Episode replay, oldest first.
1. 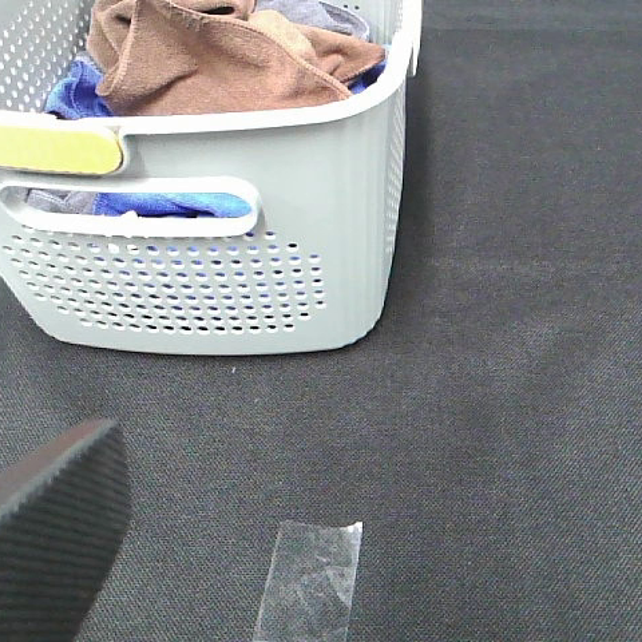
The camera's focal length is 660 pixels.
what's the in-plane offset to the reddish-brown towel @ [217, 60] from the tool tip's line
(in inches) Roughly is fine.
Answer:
4 left and 2 up
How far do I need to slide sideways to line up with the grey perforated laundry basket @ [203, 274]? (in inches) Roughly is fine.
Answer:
4 left
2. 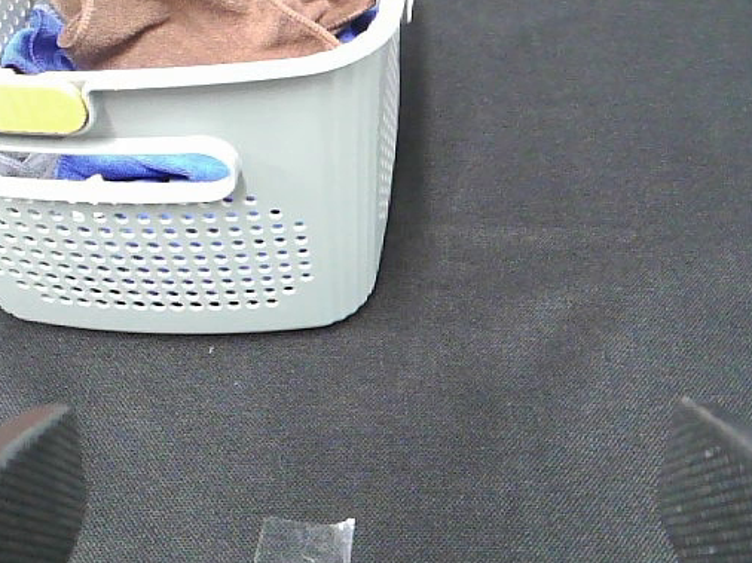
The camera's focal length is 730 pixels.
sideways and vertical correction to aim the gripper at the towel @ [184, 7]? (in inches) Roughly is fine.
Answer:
4 left and 2 up
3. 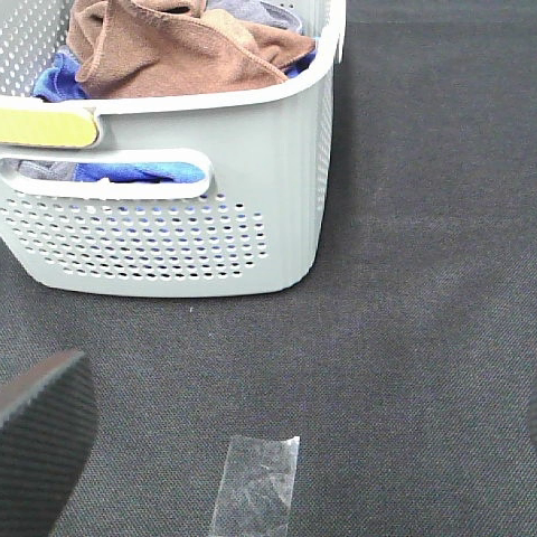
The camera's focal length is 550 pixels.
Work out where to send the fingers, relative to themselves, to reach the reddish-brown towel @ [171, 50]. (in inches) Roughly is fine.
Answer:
4 left, 2 up and 15 forward
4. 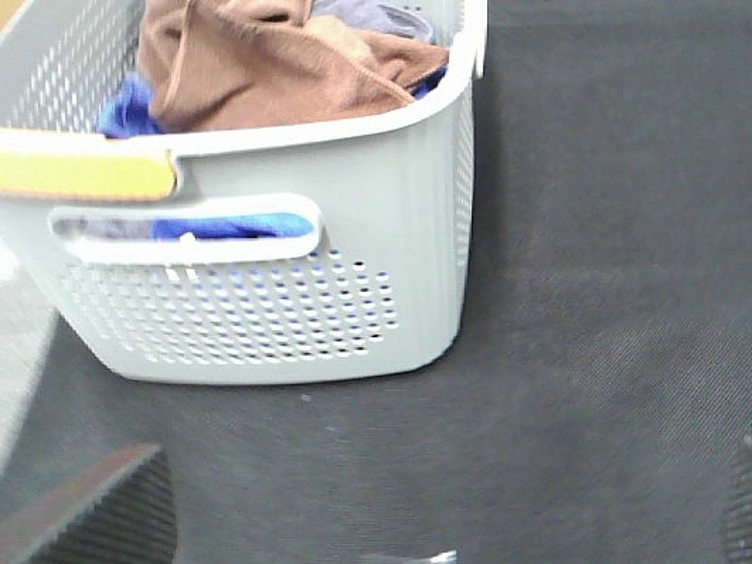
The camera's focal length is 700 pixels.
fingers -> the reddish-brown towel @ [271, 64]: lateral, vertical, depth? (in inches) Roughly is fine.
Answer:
4 left, 2 up and 15 forward
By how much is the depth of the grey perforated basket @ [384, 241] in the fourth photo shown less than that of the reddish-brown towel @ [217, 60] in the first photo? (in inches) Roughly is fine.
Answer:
5
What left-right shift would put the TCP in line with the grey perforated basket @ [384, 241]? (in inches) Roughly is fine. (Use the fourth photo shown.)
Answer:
1 left
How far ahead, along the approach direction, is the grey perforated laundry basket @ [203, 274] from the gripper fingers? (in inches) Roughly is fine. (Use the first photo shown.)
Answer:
9
